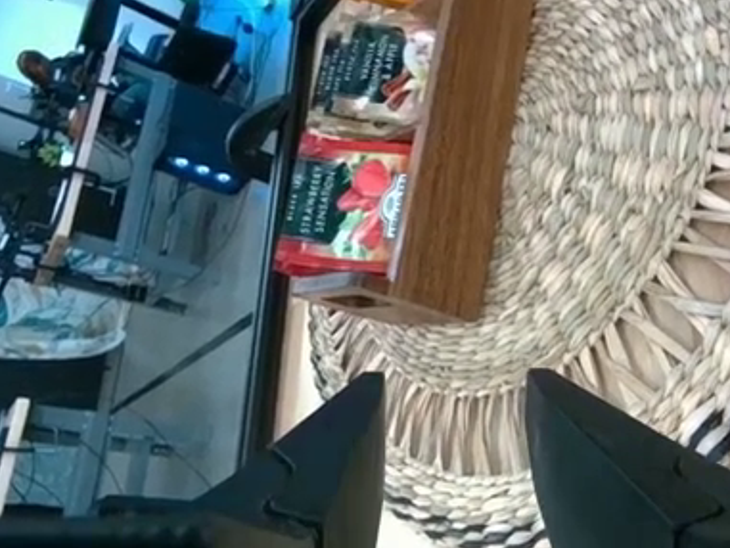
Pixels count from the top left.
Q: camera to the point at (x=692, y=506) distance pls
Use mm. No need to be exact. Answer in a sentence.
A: From where the picture was taken, the point at (x=692, y=506) is about 58 mm away.
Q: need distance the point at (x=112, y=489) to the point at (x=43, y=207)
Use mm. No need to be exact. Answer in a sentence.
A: In the real scene, the point at (x=112, y=489) and the point at (x=43, y=207) are separated by 1643 mm, point to point.
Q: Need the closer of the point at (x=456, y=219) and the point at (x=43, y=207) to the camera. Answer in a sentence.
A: Comparing the point at (x=456, y=219) and the point at (x=43, y=207), the smaller distance from the camera belongs to the point at (x=456, y=219).
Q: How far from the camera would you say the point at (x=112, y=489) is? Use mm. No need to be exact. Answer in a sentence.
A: Relative to the camera, the point at (x=112, y=489) sits at a depth of 2960 mm.
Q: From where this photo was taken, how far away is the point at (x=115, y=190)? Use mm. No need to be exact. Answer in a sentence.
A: Looking through the camera, the point at (x=115, y=190) is about 3408 mm away.
